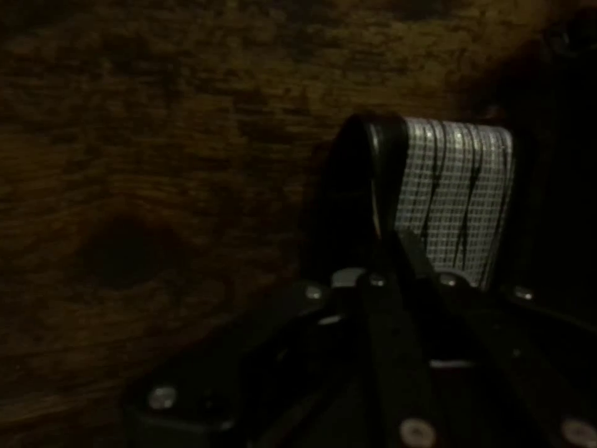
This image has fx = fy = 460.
Need depth of the spot at (61, 346) from the camera. (Unit: cm) about 15.5 cm
I'm trying to tell which is farther from the camera, the spot at (263, 221) or the spot at (30, 147). the spot at (263, 221)
How far is the spot at (255, 25) from where the picture was taken in cm? about 15.2 cm
what is distance between the spot at (30, 147) and the spot at (189, 310)
(Unit: cm) about 7.5 cm
The spot at (311, 102) — depth in cm? about 16.6 cm
How much distance lies between the spot at (311, 102) and the spot at (255, 25), point to point in cm? about 3.2 cm
